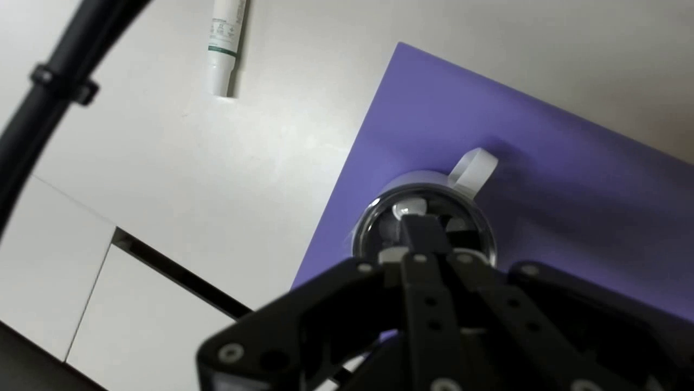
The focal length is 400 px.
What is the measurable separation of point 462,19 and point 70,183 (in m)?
0.41

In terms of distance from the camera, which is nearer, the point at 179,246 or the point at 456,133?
the point at 456,133

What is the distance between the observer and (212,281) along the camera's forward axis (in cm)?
39.1

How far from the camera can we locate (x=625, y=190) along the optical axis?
0.30 meters

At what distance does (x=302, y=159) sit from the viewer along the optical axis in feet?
1.16

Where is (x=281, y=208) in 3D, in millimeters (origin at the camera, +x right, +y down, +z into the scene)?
(-62, 10, 365)

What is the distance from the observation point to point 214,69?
1.111 feet

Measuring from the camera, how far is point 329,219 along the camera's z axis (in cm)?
35.6

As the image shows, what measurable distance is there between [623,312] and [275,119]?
0.30m

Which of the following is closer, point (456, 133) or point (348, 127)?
point (456, 133)

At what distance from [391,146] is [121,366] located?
373 mm

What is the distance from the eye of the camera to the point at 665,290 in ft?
0.99

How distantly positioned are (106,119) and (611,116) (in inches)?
17.33

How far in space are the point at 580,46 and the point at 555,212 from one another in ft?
0.41

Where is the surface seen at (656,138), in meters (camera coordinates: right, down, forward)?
(0.225, -0.043, 0.291)

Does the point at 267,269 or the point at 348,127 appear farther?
the point at 267,269

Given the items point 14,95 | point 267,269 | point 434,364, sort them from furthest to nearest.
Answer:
point 14,95, point 267,269, point 434,364

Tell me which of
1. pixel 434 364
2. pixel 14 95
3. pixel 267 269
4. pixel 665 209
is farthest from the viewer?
pixel 14 95

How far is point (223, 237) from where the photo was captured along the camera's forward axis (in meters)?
0.38

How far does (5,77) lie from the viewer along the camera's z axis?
15.81 inches

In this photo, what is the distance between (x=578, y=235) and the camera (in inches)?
12.20

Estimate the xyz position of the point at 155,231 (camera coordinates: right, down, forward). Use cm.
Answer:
(-19.2, 3.3, 39.6)

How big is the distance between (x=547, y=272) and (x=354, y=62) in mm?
256
